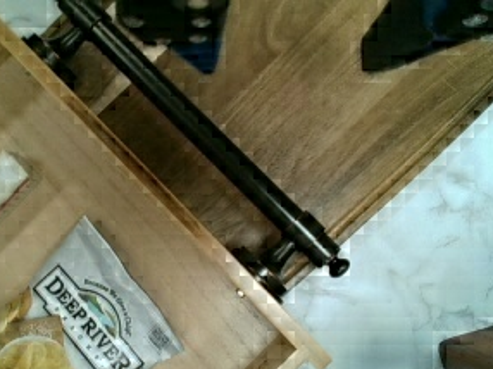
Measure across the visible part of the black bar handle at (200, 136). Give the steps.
Physical span ≈ 2.0 cm
Opposite edges: (193, 144), (212, 124)
Span in pixels = √((212 − 193)² + (144 − 124)²) = 28 px
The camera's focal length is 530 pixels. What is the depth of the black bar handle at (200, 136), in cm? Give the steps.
Distance = focal length × physical span / span in pixels = 530 × 2.0 / 28 = 37.9 cm
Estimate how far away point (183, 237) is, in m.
0.432
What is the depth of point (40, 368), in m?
0.398
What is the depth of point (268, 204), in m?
0.376
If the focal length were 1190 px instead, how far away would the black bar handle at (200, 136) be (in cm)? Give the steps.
Distance = focal length × physical span / span in pixels = 1190 × 2.0 / 28 = 85.0 cm
